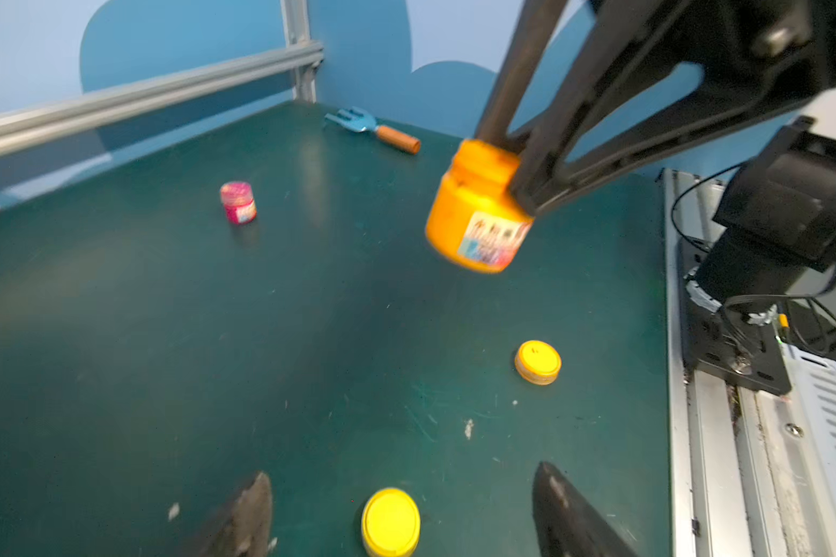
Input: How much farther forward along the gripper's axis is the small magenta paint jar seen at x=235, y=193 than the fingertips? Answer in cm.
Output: 32.8 centimeters.
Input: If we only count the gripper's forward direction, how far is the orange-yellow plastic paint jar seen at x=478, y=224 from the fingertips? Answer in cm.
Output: 5.1 centimeters.
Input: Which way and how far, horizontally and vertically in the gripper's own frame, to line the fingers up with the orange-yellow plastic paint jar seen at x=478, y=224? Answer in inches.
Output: Right by 1.0 inches, up by 1.8 inches.
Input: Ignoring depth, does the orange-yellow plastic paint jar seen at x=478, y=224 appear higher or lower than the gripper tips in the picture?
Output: Higher.
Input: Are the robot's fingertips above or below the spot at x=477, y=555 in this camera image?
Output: Above.
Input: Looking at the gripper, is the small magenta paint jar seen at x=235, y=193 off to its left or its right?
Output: Left.
